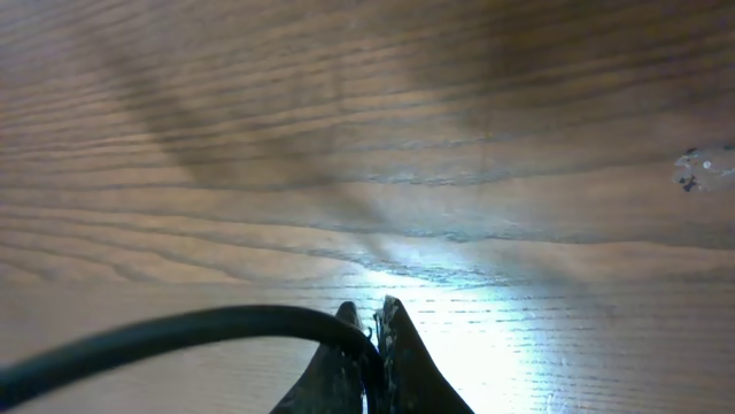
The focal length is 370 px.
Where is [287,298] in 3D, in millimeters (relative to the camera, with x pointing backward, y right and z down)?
(-207, -42, 52)

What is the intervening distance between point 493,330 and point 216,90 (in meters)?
0.18

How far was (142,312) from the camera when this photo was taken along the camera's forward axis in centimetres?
24.8

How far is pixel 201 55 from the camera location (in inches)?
7.45

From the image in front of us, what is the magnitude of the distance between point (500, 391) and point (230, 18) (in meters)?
0.22

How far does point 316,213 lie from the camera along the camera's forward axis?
18.9cm

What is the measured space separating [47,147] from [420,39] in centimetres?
24.9

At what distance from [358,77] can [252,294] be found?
134mm

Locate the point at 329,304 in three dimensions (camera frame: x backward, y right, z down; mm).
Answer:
(-199, -19, 53)

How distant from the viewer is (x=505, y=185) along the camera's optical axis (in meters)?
0.16

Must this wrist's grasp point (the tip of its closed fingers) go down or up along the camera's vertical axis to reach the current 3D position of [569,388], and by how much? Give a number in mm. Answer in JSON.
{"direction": "down", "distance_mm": 48}

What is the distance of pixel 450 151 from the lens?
0.16 meters

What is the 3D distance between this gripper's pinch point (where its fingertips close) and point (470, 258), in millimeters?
89

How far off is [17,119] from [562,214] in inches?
12.96

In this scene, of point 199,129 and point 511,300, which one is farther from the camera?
point 199,129

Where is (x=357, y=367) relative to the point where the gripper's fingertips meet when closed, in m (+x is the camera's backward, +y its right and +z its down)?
(0.018, -0.001, -0.001)

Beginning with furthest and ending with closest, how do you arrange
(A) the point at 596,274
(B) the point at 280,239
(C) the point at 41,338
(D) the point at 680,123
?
(C) the point at 41,338, (B) the point at 280,239, (A) the point at 596,274, (D) the point at 680,123

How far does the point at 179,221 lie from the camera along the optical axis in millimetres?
219

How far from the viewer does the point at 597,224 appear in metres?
0.15

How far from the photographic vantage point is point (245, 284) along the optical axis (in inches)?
8.44

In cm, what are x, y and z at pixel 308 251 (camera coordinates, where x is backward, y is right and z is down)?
(-19.5, -2.9, 2.4)

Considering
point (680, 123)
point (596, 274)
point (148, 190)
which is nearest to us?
point (680, 123)

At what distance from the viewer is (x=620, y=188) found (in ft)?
0.47

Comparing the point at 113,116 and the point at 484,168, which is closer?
the point at 484,168

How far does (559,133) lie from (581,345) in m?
0.09

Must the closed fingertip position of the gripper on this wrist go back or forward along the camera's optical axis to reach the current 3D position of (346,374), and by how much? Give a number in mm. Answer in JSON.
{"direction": "back", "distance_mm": 26}
